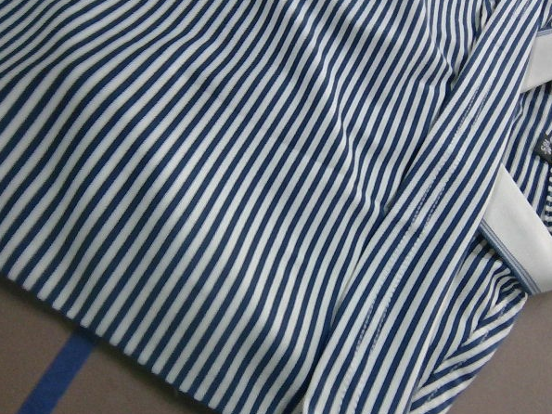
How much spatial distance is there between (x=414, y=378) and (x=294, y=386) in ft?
0.179

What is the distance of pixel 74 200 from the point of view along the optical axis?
0.562ft

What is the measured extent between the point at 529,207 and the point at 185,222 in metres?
0.187

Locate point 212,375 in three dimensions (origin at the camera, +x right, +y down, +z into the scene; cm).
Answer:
(-2.5, 6.7, 17.0)

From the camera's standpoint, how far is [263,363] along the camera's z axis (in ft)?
0.575

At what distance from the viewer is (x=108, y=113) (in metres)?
0.179

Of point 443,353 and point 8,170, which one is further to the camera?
point 443,353

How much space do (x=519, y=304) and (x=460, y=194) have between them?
66mm

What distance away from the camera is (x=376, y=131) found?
0.230 meters

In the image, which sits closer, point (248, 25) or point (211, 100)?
point (211, 100)

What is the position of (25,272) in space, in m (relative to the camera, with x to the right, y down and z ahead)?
(-0.096, 0.025, 0.165)

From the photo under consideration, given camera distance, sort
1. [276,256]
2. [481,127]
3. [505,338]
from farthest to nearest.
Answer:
[481,127], [505,338], [276,256]

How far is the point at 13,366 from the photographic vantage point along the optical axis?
159mm

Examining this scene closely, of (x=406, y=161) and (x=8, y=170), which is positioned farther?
(x=406, y=161)

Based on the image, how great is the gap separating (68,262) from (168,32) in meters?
0.118

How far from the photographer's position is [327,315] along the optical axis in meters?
0.191

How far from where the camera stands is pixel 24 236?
0.167m

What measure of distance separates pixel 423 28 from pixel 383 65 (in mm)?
37

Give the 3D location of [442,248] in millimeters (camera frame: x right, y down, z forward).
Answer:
(82, 20, 210)

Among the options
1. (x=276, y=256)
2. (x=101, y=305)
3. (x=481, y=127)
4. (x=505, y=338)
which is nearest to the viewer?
(x=101, y=305)

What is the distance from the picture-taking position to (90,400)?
0.162 meters

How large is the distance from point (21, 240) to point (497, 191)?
0.758 feet

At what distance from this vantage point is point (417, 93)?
244 millimetres
